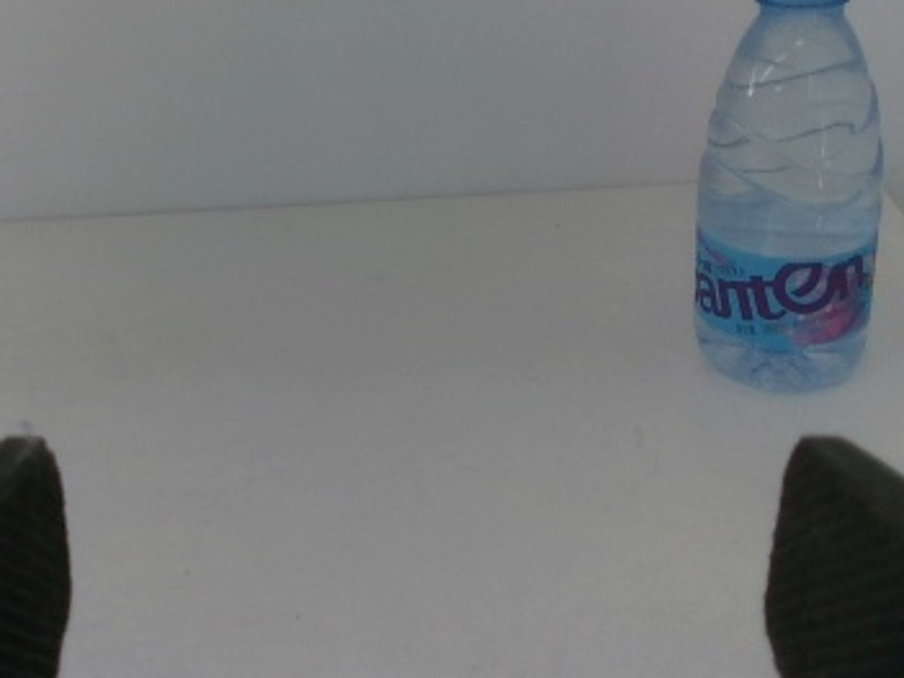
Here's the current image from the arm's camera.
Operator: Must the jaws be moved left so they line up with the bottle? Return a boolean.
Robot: False
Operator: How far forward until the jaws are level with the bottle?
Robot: 0.300 metres.
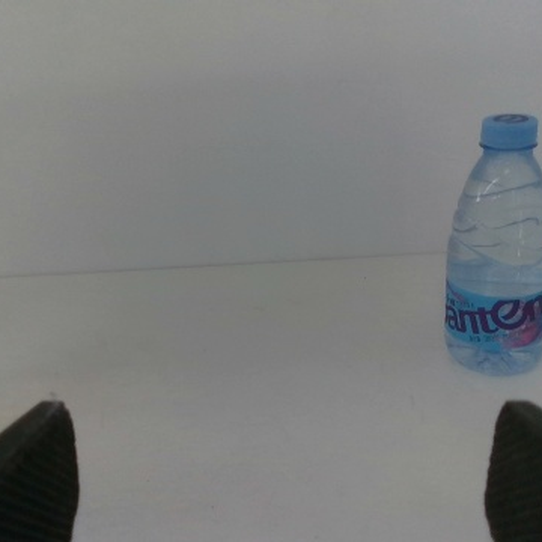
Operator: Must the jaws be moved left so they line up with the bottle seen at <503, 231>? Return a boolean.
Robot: False
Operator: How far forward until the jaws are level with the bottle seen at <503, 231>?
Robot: 0.300 metres.
